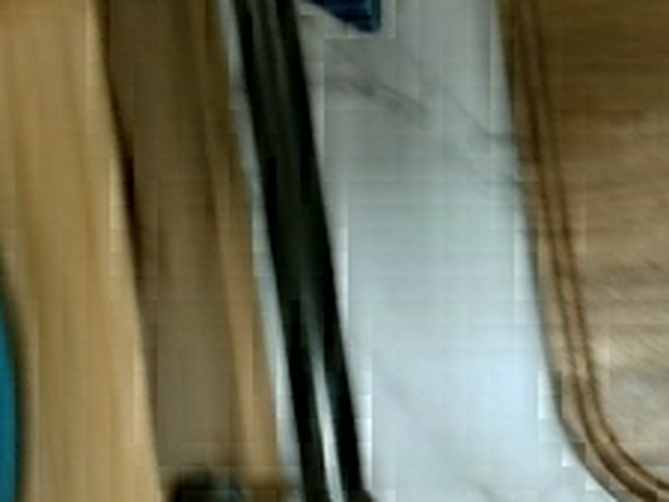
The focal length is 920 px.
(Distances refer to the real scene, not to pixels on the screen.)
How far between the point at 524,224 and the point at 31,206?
0.193 metres

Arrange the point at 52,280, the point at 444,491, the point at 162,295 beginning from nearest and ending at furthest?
the point at 52,280
the point at 162,295
the point at 444,491

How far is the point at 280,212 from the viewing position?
0.997 ft

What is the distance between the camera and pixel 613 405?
0.348 m

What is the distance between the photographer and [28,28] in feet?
0.927

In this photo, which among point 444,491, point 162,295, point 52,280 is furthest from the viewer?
point 444,491

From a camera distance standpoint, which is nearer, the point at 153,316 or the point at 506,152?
the point at 153,316

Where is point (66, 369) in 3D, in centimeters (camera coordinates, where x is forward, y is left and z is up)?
(27.1, 7.6, -3.4)

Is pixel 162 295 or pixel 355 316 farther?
pixel 355 316

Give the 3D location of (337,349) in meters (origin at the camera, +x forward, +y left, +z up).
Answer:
(0.300, -0.001, -0.032)

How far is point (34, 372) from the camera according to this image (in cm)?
27.2

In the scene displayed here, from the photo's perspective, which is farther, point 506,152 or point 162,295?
point 506,152

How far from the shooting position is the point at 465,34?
15.27 inches

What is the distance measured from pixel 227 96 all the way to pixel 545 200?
14.4 cm

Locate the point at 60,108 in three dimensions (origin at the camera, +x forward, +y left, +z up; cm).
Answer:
(27.7, 7.9, 4.1)

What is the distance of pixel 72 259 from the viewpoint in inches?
10.75

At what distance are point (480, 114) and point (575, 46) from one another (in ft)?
0.156

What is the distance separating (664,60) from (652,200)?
56 mm

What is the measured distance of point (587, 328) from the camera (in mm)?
353

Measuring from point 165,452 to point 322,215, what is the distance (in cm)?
9.0

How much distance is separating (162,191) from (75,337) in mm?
74

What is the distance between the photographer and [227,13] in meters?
0.408

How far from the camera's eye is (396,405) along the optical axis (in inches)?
14.99
